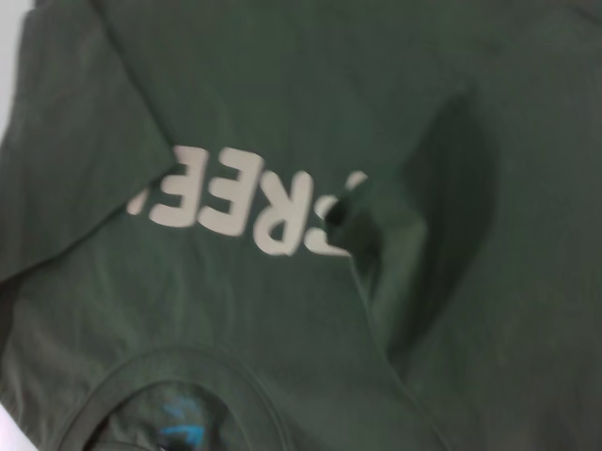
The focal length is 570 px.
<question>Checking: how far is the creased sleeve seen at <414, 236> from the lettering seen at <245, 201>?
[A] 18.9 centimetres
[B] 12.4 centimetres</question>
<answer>B</answer>
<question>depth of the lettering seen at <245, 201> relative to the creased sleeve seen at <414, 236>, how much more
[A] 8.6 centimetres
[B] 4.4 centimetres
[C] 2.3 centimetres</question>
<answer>A</answer>
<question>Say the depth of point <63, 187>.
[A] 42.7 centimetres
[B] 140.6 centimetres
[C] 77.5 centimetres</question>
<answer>A</answer>
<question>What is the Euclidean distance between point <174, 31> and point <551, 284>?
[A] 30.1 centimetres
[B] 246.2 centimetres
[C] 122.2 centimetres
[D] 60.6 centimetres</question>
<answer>A</answer>
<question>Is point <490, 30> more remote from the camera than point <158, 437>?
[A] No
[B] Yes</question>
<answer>A</answer>
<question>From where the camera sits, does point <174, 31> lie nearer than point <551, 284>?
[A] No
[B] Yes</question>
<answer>A</answer>
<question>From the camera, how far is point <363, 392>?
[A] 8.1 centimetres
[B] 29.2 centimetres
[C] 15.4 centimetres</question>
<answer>B</answer>
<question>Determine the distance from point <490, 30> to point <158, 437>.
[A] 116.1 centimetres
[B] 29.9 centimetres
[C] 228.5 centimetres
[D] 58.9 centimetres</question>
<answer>B</answer>
